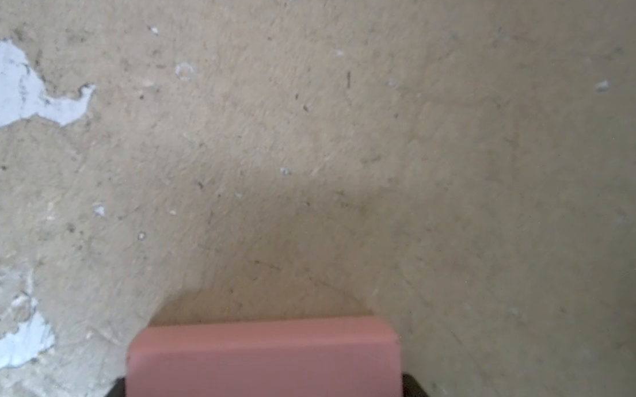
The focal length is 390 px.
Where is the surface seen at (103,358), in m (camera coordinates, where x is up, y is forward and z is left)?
(-0.038, 0.093, 0.055)

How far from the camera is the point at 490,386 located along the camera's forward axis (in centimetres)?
11.0

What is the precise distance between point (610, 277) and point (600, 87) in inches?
1.84

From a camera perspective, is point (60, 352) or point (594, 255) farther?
point (594, 255)

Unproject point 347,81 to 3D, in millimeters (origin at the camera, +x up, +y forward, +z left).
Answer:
(29, 103, -7)

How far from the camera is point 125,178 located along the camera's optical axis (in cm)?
9.3

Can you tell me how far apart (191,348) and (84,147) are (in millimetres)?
54

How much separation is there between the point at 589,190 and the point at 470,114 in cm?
3.6

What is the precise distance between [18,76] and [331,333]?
3.85 inches

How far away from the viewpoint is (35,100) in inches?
3.50

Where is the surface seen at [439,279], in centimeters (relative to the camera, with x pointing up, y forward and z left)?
(-1.9, 10.8, -3.0)

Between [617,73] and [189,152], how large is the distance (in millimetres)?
115

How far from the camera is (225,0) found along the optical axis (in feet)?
0.32

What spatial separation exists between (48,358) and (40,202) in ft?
0.12

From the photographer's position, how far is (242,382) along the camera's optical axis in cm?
8.3

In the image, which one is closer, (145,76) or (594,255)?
(145,76)

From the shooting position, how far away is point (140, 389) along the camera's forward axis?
0.261 ft

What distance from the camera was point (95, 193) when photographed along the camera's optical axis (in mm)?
92

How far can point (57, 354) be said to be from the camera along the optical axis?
9.1 cm

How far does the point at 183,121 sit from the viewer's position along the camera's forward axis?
0.10 m
